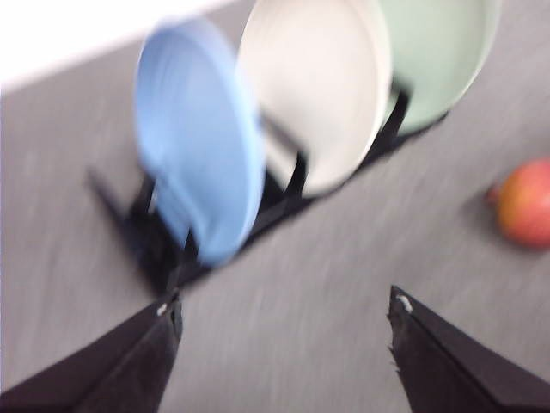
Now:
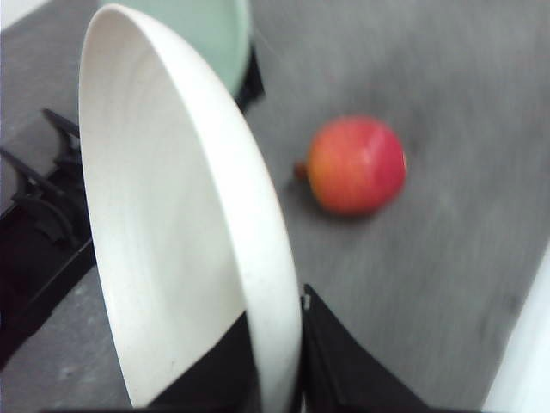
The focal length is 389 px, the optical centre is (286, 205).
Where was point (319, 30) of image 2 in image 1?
[496, 86]
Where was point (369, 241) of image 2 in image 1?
[535, 271]
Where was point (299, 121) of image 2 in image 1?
[475, 156]
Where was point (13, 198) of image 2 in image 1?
hidden
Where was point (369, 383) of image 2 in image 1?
on the gripper
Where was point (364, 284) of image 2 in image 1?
[530, 304]
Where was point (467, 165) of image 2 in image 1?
out of view
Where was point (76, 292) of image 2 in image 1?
[272, 236]
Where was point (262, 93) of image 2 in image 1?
[441, 124]
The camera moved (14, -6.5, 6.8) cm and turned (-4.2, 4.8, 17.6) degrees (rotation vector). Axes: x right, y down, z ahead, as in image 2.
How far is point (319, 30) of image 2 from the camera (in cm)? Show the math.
In image 1: (496, 86)
Lens distortion: small
Corrected for the turn = (496, 86) rotated by (4.2, -4.8, -17.6) degrees = (413, 6)
Shift in x = 413 − 319 = 94 px
Pixels from centre = 413 − 286 = 127 px
Depth = (focal length × move right − pixels from centre × move ahead) ÷ shift = (389 × 14 − 127 × 6.8) ÷ 94 = (5446 − 863.6) ÷ 94 = 4582.4 ÷ 94 = 48.7 cm
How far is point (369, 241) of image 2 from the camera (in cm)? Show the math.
In image 1: (535, 271)
Lens distortion: small
Corrected for the turn = (535, 271) rotated by (4.2, -4.8, -17.6) degrees = (495, 171)
Shift in x = 495 − 369 = 126 px
Pixels from centre = 495 − 286 = 209 px
Depth = (focal length × move right − pixels from centre × move ahead) ÷ shift = (389 × 14 − 209 × 6.8) ÷ 126 = (5446 − 1421.2) ÷ 126 = 4024.8 ÷ 126 = 31.9 cm
